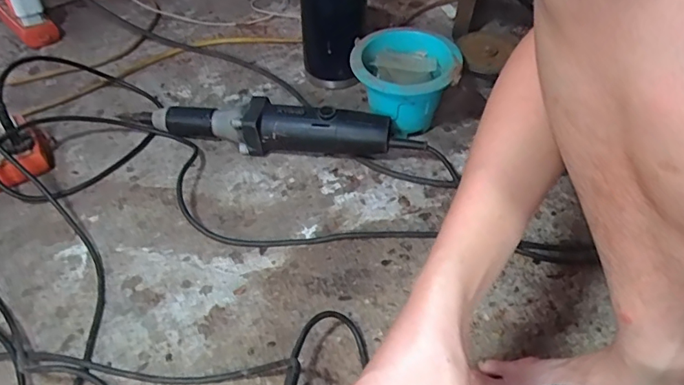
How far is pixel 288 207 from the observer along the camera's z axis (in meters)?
0.646

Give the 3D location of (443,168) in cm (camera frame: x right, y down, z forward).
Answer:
(14.2, -3.3, 69.8)

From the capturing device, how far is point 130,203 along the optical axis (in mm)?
654

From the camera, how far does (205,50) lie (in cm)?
90.1

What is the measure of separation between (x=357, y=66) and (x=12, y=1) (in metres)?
0.647

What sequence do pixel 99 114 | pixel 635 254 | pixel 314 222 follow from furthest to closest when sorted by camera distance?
1. pixel 99 114
2. pixel 314 222
3. pixel 635 254

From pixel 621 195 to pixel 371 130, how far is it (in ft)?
1.391

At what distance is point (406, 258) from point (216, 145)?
1.081 feet

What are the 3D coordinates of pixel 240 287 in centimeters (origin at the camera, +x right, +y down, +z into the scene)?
(-11.4, 10.7, 56.3)

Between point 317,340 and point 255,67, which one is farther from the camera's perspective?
point 255,67

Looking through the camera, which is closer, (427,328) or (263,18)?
(427,328)

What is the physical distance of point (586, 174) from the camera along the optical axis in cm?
26.3

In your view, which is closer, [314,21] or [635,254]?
[635,254]

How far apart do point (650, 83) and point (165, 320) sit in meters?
0.493

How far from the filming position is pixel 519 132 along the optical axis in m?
0.336

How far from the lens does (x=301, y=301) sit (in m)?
0.548

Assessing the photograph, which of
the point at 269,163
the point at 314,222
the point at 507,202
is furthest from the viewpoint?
the point at 269,163

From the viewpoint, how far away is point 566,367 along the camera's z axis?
0.418 m

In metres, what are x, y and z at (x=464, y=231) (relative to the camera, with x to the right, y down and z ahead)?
(0.077, 0.025, 0.317)

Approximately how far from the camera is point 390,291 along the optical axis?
55.3 centimetres

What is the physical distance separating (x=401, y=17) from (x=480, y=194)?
723 millimetres

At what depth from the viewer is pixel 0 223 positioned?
632 mm

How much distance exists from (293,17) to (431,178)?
18.95 inches
